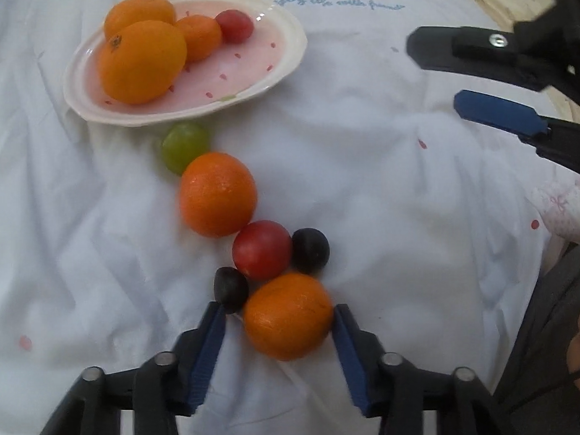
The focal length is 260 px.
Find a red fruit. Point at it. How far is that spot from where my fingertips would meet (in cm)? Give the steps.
Where the fingertips would meet: at (276, 311), depth ≈ 13.1 cm
Red fruit: at (262, 246), depth ≈ 12.6 cm
Forward = object depth - fingertip depth = 12.6 - 13.1 = -0.5 cm
Right of the fingertips ≈ -0.7 cm
Down from the fingertips ≈ -3.4 cm
Straight-line distance = sqrt(forward^2 + right^2 + down^2) = sqrt((-0.5)^2 + (-0.7)^2 + (-3.4)^2) = 3.5 cm
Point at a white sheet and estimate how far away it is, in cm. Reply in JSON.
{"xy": [69, 261], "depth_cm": 11.3}
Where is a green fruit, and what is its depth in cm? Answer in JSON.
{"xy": [186, 142], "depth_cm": 12.9}
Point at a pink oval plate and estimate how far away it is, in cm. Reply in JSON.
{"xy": [241, 72], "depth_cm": 16.9}
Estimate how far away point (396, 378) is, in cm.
6.4
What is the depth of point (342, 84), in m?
0.176
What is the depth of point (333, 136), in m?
0.162
